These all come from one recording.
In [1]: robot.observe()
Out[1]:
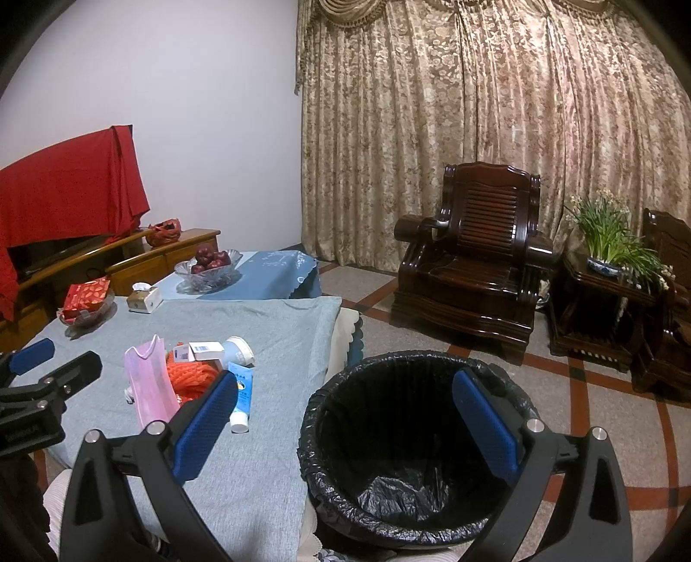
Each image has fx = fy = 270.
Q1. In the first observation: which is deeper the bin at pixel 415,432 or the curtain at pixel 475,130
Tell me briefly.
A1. the curtain

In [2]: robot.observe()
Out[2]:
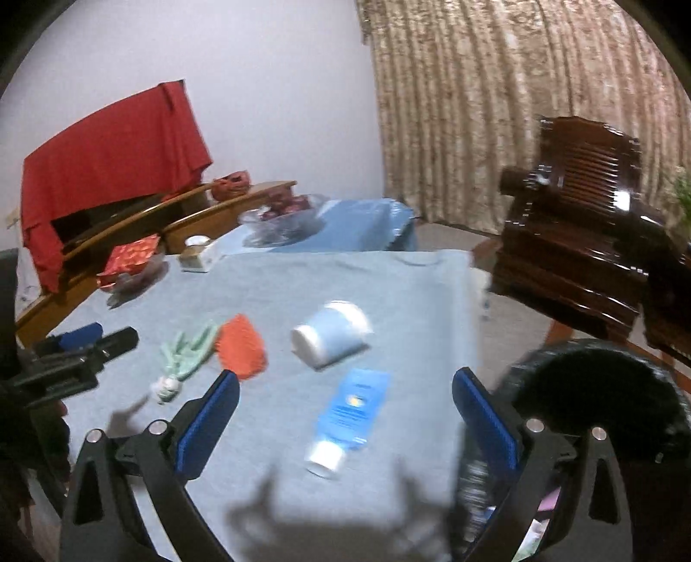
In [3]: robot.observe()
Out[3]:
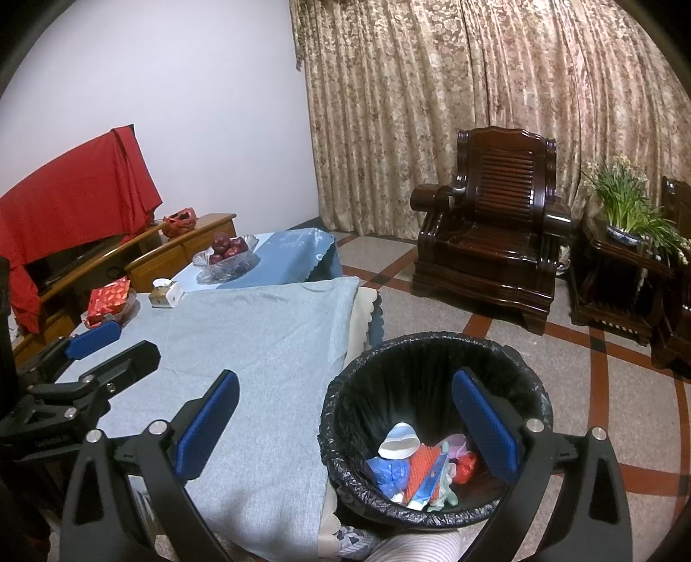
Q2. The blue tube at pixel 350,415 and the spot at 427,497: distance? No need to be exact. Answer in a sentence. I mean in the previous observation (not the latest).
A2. They're about 11 cm apart.

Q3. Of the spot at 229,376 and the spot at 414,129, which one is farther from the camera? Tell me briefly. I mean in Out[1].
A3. The spot at 414,129, by depth.

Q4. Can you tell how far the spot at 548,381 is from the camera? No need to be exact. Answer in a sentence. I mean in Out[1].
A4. The spot at 548,381 sits about 96 cm away.

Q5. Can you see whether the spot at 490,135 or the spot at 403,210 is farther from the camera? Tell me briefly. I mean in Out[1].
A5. Farther: the spot at 403,210

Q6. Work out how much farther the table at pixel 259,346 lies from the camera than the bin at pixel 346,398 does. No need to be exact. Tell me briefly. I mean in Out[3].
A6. About 15 cm.

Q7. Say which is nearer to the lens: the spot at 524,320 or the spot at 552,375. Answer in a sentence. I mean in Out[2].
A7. The closer one is the spot at 552,375.

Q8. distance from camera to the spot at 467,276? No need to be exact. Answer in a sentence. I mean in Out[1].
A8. It's about 129 cm away.

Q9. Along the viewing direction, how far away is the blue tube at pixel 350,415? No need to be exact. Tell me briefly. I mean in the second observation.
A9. Close to 24 cm.

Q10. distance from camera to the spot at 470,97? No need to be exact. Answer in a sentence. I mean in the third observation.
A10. That's 132 cm.

